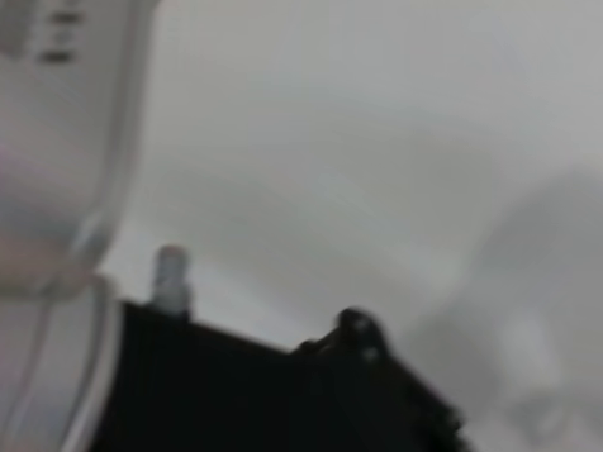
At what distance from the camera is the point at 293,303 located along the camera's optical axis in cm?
49.0

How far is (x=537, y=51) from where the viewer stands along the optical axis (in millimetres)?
462

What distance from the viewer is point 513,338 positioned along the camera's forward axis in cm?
39.2

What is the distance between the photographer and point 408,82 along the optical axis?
51.3cm

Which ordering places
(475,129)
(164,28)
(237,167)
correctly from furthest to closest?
(164,28) > (237,167) > (475,129)

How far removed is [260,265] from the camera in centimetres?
52.2

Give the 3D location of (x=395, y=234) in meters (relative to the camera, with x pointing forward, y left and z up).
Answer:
(0.465, -0.058, -0.005)

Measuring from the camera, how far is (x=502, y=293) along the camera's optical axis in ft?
1.332

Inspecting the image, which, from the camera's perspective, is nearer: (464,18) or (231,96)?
(464,18)

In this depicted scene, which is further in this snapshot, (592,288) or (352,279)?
(352,279)

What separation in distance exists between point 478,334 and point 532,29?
0.198 m

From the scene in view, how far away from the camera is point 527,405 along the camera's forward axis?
0.372m

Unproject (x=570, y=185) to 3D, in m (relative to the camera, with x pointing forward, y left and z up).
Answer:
(0.410, -0.146, 0.022)

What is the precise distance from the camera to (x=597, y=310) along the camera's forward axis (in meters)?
0.372

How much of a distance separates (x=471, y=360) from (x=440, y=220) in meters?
0.089

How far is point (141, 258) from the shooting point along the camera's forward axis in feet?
1.967

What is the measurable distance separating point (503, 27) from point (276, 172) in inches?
7.26

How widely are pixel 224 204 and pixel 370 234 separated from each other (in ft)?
0.455

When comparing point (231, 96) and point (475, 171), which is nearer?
point (475, 171)

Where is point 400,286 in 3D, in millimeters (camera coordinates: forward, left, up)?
(446, -58, -36)

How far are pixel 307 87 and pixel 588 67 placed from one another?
0.695 feet

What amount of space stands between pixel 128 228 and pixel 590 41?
1.226ft

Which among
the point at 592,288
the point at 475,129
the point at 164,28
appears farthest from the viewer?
the point at 164,28
